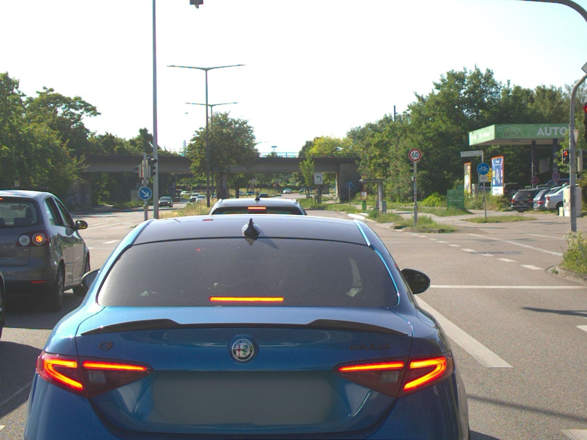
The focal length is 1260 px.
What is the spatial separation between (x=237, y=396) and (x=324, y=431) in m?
0.35

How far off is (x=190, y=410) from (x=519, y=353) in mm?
8239

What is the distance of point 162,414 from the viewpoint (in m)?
4.60

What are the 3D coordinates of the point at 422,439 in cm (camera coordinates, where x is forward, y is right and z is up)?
(460, 47, -80)

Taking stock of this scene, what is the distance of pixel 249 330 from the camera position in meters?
4.65

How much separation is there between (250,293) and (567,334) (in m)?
10.3

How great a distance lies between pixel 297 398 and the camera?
463cm

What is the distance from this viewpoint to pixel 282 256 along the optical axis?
482 centimetres

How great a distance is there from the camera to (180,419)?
4579mm

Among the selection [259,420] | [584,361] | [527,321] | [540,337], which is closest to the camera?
[259,420]

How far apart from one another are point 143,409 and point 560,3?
2133 centimetres

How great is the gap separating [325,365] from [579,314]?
12.7 metres

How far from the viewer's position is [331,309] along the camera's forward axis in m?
4.78

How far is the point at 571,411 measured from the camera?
912 centimetres

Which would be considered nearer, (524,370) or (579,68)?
(524,370)

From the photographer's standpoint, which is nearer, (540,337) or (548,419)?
(548,419)

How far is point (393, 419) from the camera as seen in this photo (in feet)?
15.1

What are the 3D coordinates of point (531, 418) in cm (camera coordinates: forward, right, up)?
(866, 164, -136)

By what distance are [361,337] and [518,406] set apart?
4.87 metres

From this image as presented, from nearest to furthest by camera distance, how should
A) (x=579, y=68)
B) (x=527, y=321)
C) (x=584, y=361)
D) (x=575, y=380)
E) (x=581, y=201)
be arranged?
(x=575, y=380)
(x=584, y=361)
(x=527, y=321)
(x=579, y=68)
(x=581, y=201)

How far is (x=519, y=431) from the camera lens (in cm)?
833

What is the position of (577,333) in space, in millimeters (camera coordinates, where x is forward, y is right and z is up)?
(14375, 3246, -1287)

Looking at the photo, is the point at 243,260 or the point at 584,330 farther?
the point at 584,330
